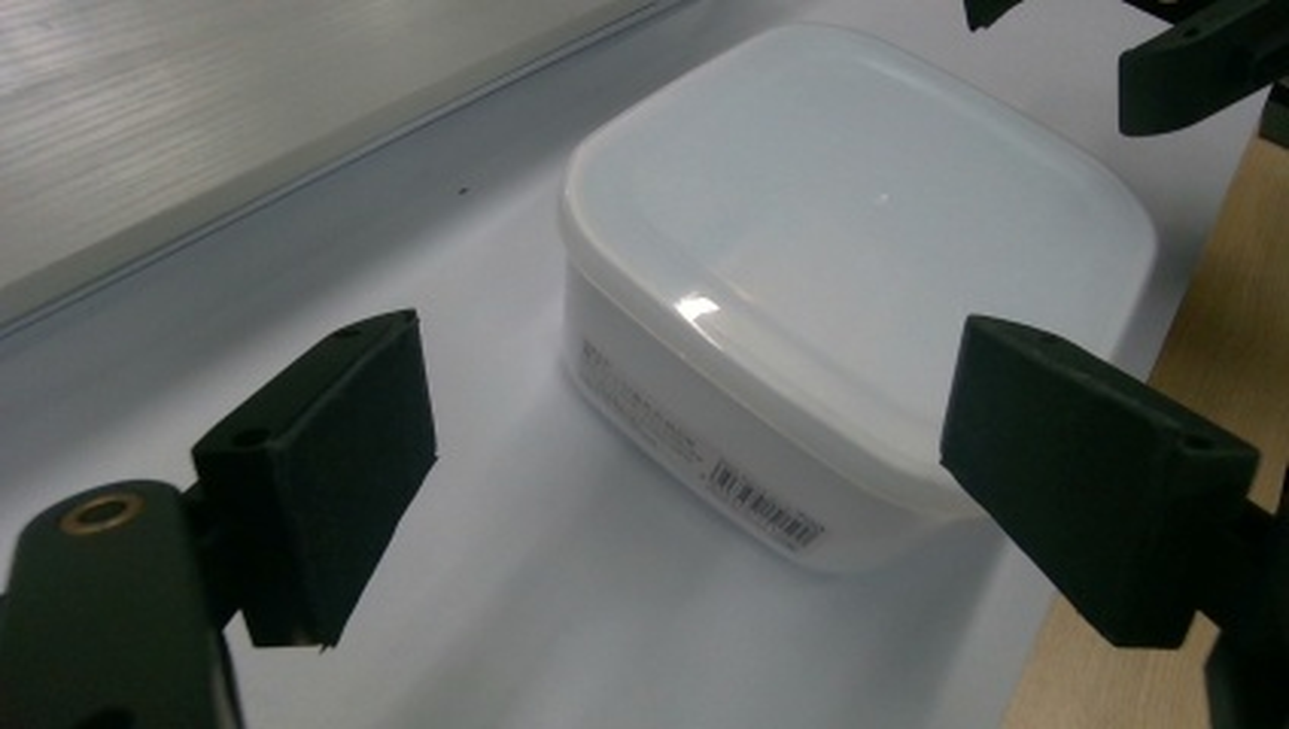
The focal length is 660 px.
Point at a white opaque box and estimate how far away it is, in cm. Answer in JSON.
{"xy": [767, 344], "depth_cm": 11.3}
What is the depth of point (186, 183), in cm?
18.2
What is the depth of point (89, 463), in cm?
15.0
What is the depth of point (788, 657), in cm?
15.1
